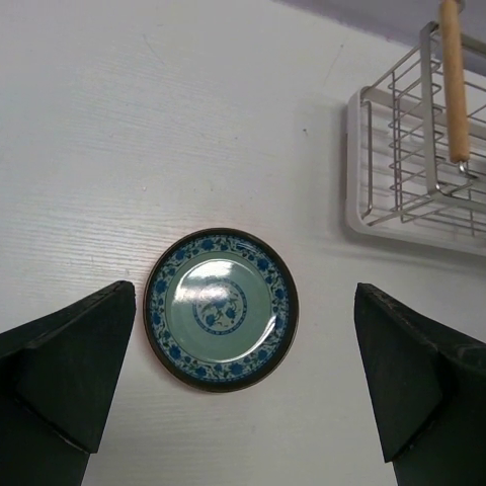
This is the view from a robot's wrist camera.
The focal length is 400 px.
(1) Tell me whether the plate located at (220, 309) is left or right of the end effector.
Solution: left
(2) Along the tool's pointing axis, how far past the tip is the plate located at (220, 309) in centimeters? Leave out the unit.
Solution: 11.2
